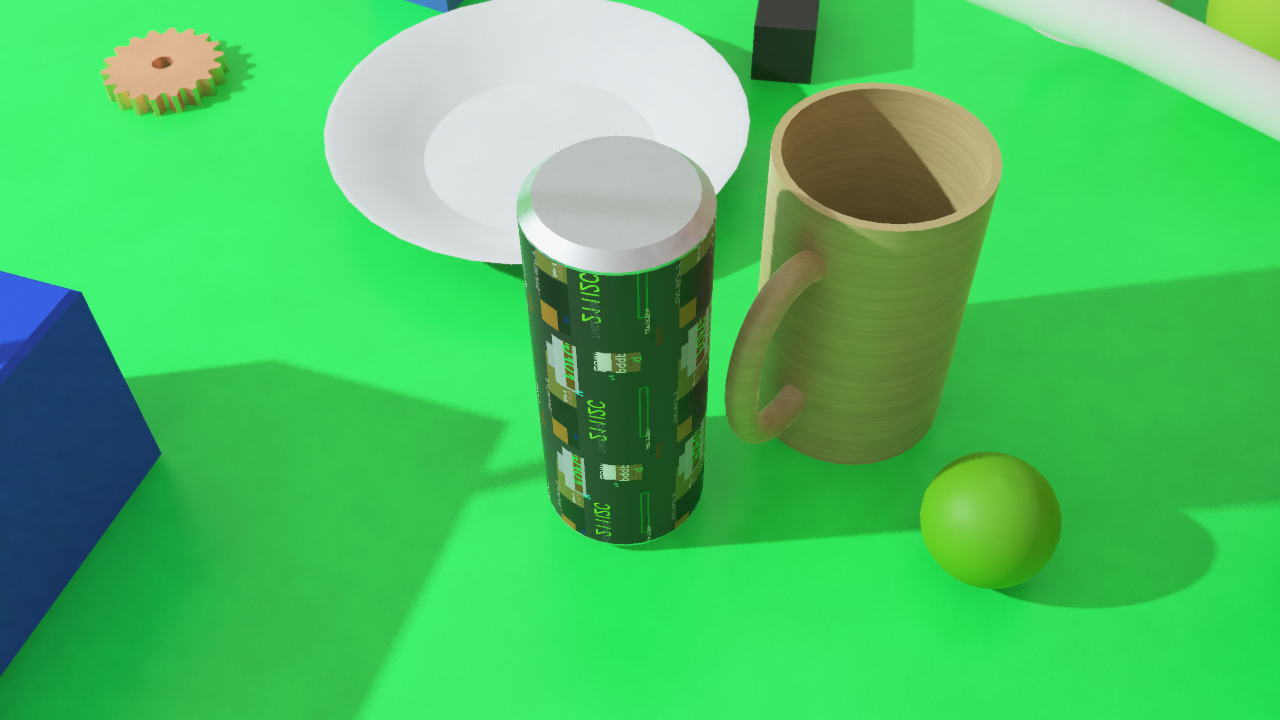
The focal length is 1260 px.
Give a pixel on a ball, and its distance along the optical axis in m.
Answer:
(990, 520), 0.375 m

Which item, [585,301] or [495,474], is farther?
[495,474]

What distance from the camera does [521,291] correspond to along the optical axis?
1.615ft

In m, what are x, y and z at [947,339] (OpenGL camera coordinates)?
(0.098, 0.007, -0.403)

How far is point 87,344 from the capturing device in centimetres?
38.7

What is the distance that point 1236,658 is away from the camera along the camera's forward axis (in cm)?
38.7

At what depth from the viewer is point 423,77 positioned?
56.2 centimetres

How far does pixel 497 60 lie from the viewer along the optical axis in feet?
1.888

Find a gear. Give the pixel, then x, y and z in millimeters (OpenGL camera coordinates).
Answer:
(164, 72), at (-216, 131, -572)

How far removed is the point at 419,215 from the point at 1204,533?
0.311 meters

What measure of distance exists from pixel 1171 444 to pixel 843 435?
0.390 feet

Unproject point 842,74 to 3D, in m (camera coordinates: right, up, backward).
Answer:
(0.094, 0.132, -0.582)

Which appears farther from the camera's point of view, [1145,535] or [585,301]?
[1145,535]

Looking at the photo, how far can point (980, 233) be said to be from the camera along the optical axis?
37.2 cm

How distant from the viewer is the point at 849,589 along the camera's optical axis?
40.4 cm

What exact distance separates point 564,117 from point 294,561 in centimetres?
23.9

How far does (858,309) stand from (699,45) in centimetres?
22.3

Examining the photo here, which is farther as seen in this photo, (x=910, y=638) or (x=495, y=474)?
(x=495, y=474)

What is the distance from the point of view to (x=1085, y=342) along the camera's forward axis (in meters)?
0.472
